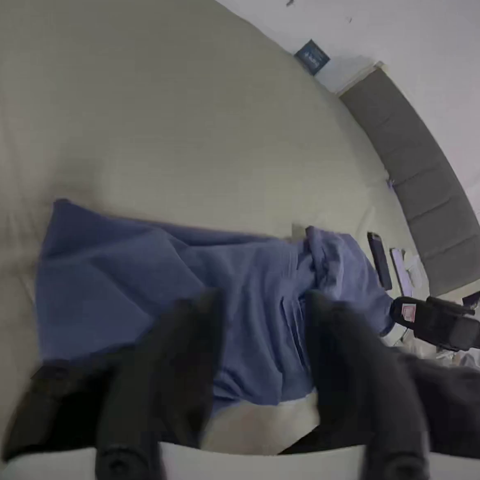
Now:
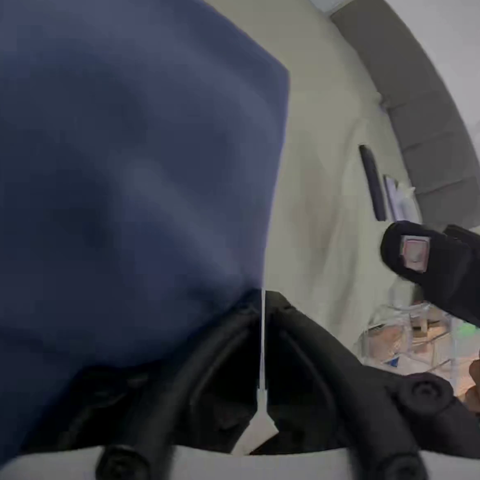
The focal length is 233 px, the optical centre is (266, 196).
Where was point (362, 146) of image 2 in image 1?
[369, 233]
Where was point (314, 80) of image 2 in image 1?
[331, 192]
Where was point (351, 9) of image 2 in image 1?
[358, 88]
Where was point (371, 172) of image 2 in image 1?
[378, 253]
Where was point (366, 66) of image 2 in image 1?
[374, 145]
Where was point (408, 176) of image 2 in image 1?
[414, 244]
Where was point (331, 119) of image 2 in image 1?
[344, 223]
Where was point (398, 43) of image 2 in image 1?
[401, 120]
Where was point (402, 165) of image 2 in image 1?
[409, 234]
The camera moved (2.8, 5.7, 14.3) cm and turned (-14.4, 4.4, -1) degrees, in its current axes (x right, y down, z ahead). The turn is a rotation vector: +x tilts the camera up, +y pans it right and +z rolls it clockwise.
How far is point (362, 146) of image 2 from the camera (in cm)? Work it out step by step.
Match in image 1: (369, 233)
Lens distortion: too large to triangulate
Estimated depth: about 42.1 cm
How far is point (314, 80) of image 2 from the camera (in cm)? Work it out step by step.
Match in image 1: (331, 192)
Lens distortion: too large to triangulate
Estimated depth: about 33.7 cm
